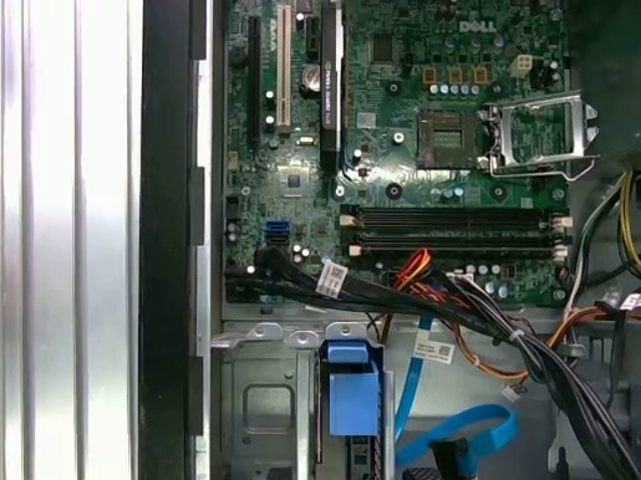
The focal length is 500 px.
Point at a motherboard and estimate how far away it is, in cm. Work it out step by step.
Pixel: (366, 127)
Opposite edges: (226, 148), (560, 151)
Apparent span = sqrt((560 - 226)^2 + (151 - 148)^2) = 334 px
Actual span ≈ 24.0 cm
Distance = focal length * actual span / apparent span = 500 * 24.0 / 334 = 35.9 cm
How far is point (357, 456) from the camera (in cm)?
21.4
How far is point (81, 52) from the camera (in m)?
0.370
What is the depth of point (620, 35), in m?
0.304
